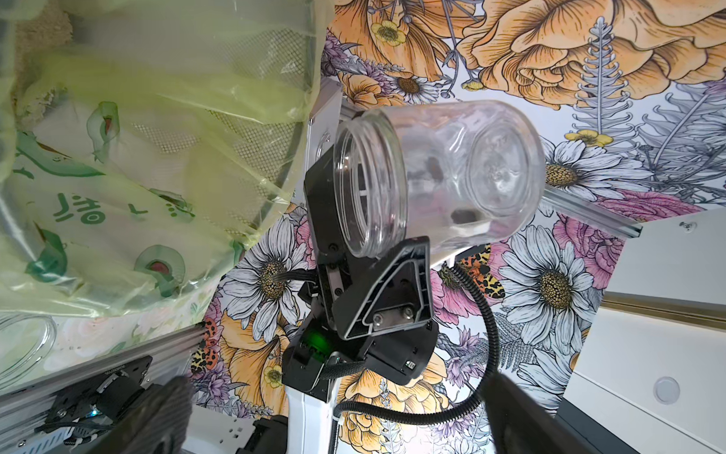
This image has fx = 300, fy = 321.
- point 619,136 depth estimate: 56.7 centimeters
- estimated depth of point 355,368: 29.8 centimeters
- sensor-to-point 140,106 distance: 26.4 centimeters
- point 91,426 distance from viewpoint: 53.2 centimeters
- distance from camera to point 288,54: 25.3 centimeters
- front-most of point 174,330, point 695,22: point 695,22
